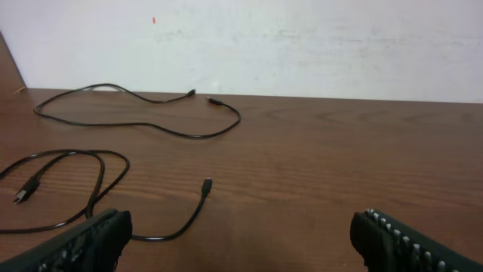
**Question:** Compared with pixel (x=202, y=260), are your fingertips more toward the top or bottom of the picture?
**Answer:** Top.

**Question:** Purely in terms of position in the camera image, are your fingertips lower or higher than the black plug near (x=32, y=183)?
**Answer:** Lower.

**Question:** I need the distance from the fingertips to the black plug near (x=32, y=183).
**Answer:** About 36.9 cm.

